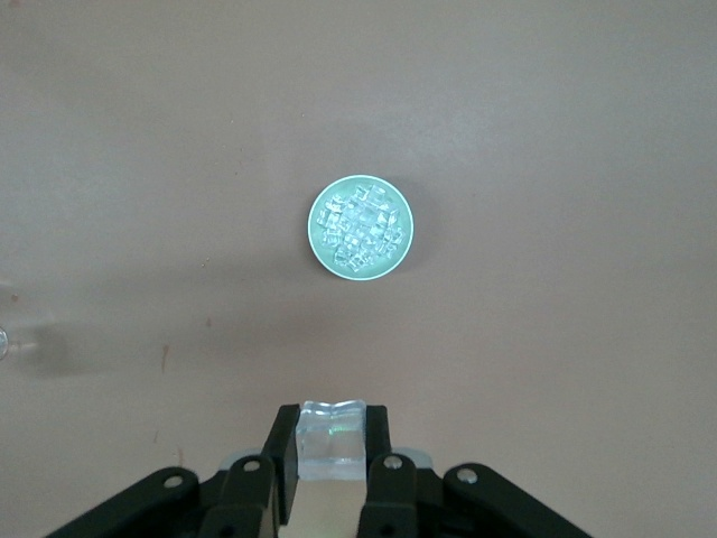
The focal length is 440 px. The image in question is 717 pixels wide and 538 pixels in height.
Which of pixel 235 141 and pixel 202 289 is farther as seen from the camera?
pixel 202 289

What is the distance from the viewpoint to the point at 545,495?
0.69 m

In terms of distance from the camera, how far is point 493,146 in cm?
58.1

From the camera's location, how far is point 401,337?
0.63 metres

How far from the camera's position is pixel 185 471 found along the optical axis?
0.11m

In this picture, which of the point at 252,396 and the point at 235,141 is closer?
the point at 235,141

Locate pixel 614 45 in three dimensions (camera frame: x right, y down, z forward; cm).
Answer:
(32.8, -29.1, 55.5)

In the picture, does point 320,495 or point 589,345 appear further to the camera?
point 320,495

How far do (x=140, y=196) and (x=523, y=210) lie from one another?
52.9 centimetres

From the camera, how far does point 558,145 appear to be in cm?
58.0

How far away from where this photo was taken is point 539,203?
1.952 feet

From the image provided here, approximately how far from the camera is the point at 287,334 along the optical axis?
0.63 metres

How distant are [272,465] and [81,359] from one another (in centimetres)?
66.2

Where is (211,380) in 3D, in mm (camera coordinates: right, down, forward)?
(-225, 165, 648)

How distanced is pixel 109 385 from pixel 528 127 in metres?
0.71

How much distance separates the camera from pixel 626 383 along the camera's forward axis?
0.65 metres

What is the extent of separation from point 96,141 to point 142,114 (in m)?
0.07

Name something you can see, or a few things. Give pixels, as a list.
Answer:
- single clear ice cube (332,443)
